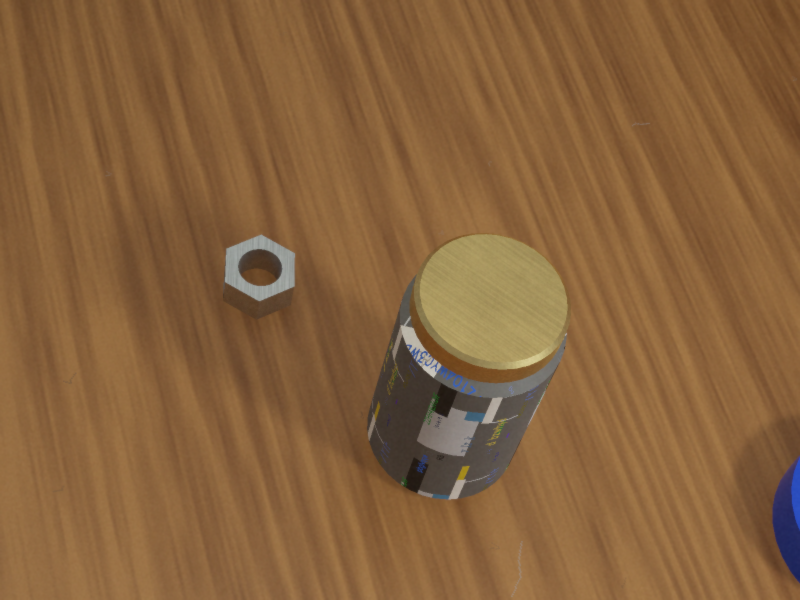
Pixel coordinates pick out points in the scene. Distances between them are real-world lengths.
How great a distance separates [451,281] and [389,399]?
0.070 meters

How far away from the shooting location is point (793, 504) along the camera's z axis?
686 millimetres

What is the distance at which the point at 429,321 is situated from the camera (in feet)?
1.938

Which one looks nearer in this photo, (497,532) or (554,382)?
(497,532)

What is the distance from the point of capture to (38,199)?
2.418 ft

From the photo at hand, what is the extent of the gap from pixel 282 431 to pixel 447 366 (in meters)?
0.125

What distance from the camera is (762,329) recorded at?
763mm

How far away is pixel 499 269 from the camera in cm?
60.9

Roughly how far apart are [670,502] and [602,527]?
3.6 centimetres

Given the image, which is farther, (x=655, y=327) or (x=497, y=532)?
(x=655, y=327)

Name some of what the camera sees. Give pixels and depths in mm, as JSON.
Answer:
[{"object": "nut", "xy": [263, 259], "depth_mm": 729}]

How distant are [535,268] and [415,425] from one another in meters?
0.084

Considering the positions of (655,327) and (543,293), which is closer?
(543,293)

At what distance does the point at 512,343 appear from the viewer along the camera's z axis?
591 millimetres

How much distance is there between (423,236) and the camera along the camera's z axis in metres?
0.761

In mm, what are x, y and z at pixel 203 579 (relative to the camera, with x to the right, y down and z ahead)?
(-83, 118, 650)

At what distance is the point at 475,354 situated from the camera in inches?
23.08

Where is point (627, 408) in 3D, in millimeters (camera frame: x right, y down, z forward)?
(108, 51, 727)
